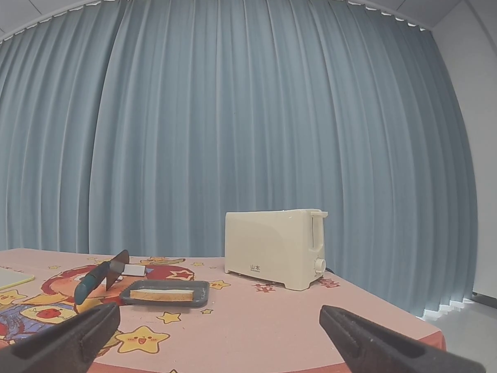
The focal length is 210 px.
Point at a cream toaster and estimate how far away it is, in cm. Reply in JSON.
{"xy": [275, 249], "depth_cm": 45.1}
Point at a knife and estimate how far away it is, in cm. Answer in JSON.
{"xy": [93, 277], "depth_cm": 30.1}
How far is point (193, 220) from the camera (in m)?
1.225
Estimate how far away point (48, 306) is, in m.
0.277
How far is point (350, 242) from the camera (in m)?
1.242
